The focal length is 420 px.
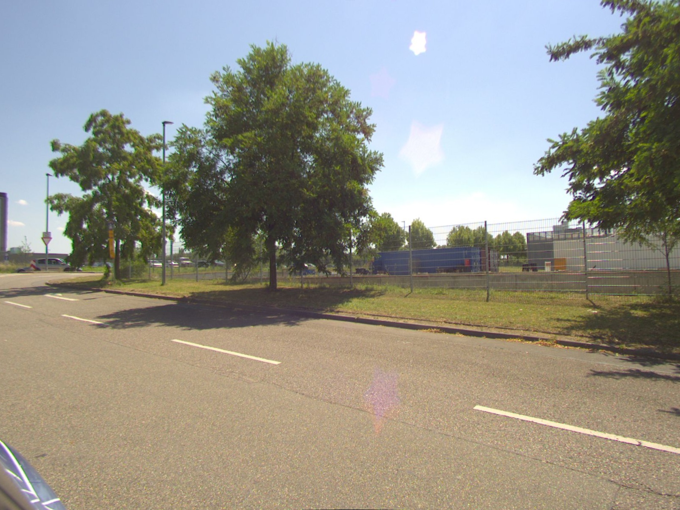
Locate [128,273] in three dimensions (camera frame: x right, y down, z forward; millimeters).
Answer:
(-12965, 1131, 26405)

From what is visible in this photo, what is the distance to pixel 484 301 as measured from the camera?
10746mm

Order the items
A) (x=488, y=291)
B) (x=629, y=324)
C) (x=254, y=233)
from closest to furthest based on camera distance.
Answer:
(x=629, y=324) < (x=488, y=291) < (x=254, y=233)

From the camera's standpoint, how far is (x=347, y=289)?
14.8 m

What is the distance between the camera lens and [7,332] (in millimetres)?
9132

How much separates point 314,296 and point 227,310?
2.81 metres

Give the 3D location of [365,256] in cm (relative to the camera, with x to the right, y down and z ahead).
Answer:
(92, 5, 1501)

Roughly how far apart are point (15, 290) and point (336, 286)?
1638 centimetres

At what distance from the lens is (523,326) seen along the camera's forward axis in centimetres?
773

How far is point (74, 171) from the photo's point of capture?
2361cm

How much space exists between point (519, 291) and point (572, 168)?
389 centimetres

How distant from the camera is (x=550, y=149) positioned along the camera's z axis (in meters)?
9.18

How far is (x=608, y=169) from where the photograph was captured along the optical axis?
383 inches

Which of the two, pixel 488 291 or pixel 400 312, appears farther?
pixel 488 291

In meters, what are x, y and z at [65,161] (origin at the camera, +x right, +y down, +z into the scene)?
(-13.76, -4.57, 21.71)

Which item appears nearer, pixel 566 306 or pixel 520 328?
pixel 520 328

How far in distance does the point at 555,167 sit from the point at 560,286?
347 cm

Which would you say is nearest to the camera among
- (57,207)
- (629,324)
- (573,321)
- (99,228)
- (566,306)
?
(629,324)

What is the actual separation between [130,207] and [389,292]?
55.2ft

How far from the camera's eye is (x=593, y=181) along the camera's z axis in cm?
873

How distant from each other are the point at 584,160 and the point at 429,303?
15.8 feet

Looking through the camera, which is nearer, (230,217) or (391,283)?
(230,217)

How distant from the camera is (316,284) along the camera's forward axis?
1781 cm
